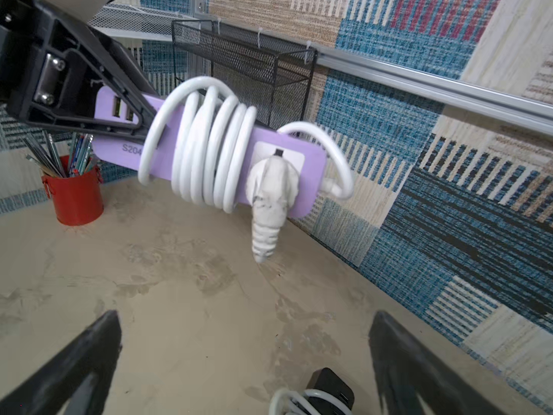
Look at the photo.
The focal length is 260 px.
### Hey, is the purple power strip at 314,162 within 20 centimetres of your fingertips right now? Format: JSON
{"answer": true}

